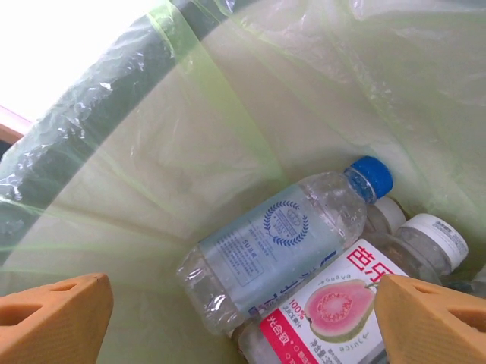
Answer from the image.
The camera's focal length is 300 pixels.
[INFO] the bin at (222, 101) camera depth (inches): 6.3
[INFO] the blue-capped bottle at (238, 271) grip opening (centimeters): 5.4
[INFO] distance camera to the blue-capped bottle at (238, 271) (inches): 7.3
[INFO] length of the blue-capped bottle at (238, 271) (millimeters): 157
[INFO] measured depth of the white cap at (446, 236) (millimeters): 186
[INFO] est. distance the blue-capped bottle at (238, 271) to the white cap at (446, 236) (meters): 0.132
